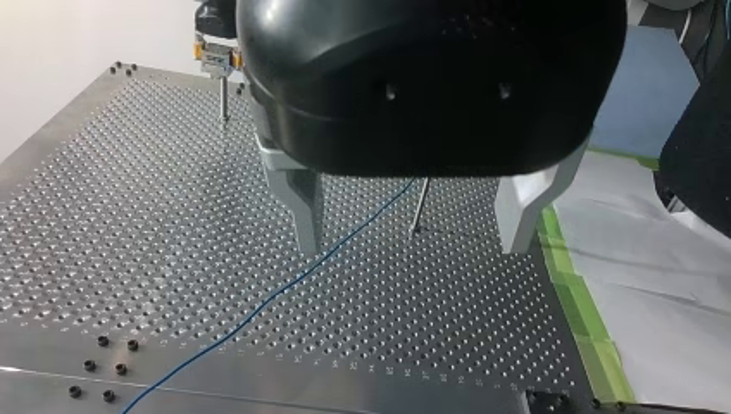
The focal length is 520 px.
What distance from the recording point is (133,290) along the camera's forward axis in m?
0.594

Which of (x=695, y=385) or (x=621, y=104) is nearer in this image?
(x=695, y=385)

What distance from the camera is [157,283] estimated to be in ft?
1.995

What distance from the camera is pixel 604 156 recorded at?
3.649 ft

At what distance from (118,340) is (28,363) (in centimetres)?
7.9

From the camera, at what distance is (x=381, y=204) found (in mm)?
817

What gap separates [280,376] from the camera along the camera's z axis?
53.8 centimetres

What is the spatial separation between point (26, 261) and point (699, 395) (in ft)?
2.616

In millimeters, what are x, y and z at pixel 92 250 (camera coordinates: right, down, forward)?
(-335, 33, 632)

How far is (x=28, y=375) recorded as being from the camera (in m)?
0.491

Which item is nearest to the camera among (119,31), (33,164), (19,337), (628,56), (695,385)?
(19,337)

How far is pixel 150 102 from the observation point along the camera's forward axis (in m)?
0.942

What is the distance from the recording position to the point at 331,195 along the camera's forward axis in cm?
81.0

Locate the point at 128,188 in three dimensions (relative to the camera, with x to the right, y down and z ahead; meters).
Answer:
(-0.341, -0.048, 0.738)

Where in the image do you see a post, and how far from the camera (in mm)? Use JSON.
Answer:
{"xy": [419, 206], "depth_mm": 753}

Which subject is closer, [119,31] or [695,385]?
[695,385]

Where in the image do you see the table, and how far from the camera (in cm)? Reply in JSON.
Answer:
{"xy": [130, 214], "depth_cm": 69.5}

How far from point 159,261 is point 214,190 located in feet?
0.538

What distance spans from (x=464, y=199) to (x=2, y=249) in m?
0.643
